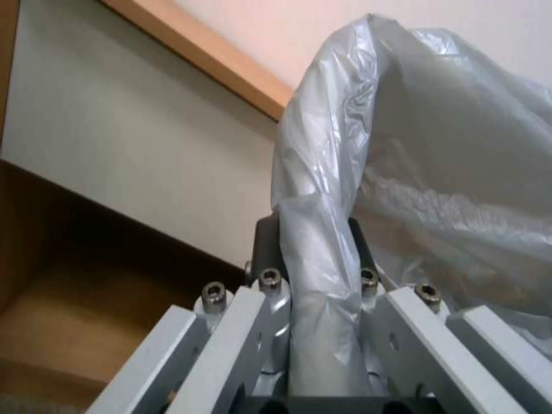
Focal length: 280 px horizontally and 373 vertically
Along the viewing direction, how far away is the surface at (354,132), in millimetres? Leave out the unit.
138

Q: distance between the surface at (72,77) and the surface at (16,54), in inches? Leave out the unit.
1.6

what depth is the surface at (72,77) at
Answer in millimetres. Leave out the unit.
248

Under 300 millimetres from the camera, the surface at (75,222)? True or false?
False.

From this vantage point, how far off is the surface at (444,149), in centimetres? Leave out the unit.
17.3

